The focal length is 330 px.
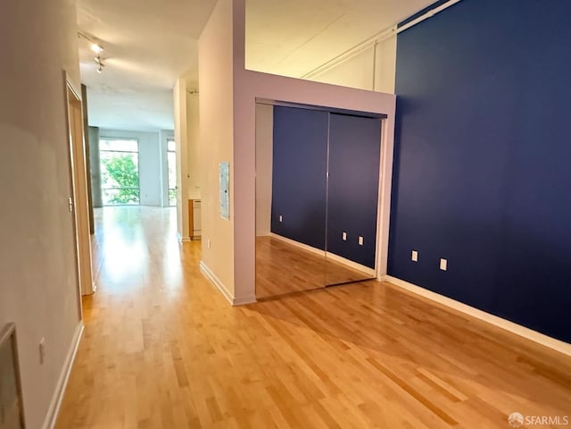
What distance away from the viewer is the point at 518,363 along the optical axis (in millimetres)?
2385

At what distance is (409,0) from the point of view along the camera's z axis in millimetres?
3355

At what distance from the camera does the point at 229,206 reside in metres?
3.32

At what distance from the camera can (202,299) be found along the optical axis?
347 centimetres

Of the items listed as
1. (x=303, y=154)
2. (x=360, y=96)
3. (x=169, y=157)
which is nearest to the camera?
(x=360, y=96)

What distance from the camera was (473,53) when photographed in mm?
3102

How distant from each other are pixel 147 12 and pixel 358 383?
417cm

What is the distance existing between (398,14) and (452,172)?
1.91 metres

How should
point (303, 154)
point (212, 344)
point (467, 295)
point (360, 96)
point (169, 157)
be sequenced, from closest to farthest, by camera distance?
point (212, 344), point (467, 295), point (360, 96), point (303, 154), point (169, 157)

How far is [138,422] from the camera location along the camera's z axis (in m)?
1.75

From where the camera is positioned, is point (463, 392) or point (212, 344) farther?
point (212, 344)

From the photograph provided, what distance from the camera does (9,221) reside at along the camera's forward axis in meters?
1.34

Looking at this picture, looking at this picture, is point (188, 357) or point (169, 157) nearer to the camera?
point (188, 357)

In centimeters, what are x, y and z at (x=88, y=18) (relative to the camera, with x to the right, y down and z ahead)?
(-230, -229, 380)

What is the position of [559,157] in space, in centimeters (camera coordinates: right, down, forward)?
(214, -44, 254)

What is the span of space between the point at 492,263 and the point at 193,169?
572cm

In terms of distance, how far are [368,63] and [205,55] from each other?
2.15 meters

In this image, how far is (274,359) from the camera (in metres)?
2.37

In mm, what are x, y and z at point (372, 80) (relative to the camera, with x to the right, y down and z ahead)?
(1165, -1787, 4359)

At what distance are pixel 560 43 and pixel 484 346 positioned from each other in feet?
7.96

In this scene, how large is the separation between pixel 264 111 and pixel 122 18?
199 centimetres

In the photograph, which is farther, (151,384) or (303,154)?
(303,154)

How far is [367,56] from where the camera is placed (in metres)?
4.42
